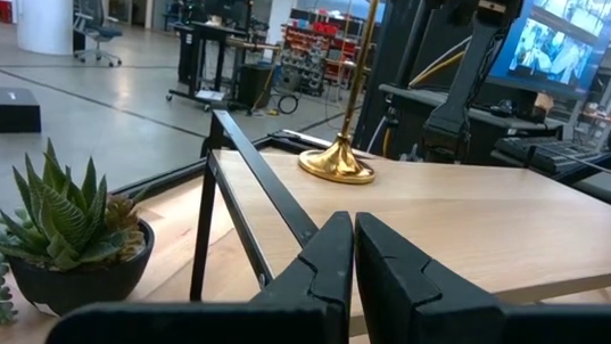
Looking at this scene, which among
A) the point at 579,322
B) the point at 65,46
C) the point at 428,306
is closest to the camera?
the point at 579,322

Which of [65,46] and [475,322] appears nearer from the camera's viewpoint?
[475,322]

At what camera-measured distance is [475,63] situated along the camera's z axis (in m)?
0.606

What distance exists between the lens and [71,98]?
10.017ft

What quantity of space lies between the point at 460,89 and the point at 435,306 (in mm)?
648

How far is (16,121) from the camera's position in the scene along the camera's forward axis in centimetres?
239.4

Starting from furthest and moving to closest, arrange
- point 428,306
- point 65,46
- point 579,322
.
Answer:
point 65,46, point 428,306, point 579,322

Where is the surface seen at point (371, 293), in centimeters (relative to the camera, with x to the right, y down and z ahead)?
(1.5, 2.8, 8.6)

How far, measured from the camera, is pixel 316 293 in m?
0.062

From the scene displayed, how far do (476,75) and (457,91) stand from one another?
3.9cm

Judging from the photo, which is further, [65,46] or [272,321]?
[65,46]

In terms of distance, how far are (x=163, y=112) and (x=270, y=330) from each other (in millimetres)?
3241

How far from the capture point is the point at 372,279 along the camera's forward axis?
8.4 cm

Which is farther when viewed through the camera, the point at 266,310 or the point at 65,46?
the point at 65,46

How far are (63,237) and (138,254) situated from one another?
0.058m

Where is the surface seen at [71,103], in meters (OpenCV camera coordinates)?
(-1.845, -0.544, 2.947)

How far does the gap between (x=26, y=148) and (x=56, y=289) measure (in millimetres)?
2363

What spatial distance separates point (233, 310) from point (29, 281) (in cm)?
34.6

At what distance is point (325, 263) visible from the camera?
7.2 centimetres

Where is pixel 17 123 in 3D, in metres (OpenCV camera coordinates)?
(-1.836, -0.310, 2.400)

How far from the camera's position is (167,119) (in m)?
2.910

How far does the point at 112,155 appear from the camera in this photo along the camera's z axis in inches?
88.96

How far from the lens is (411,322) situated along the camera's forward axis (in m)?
0.061
